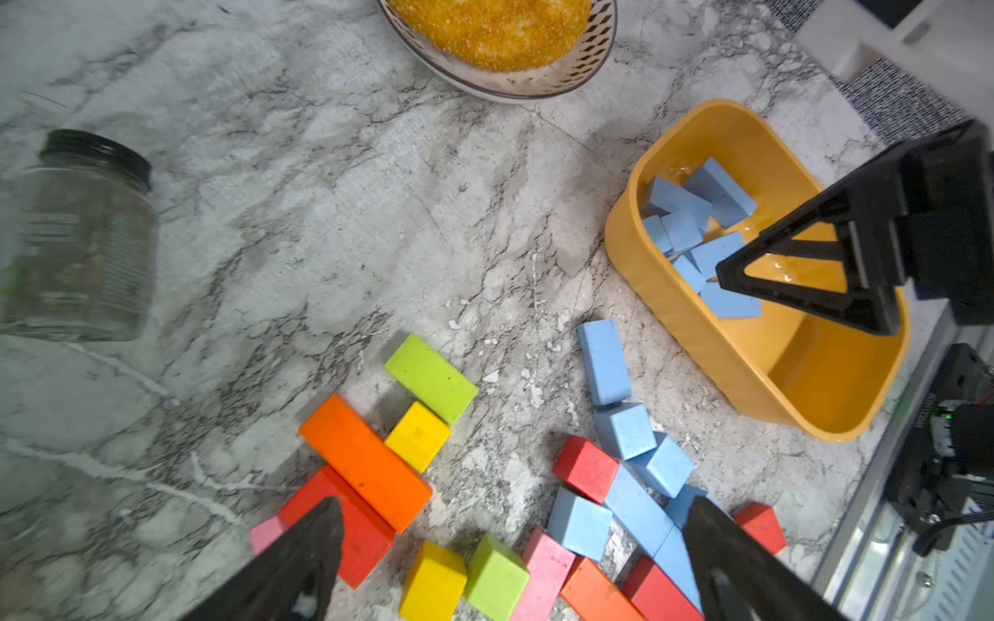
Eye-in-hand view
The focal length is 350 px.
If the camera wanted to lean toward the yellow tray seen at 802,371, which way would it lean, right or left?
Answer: Right
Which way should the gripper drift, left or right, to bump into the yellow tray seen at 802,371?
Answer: Right
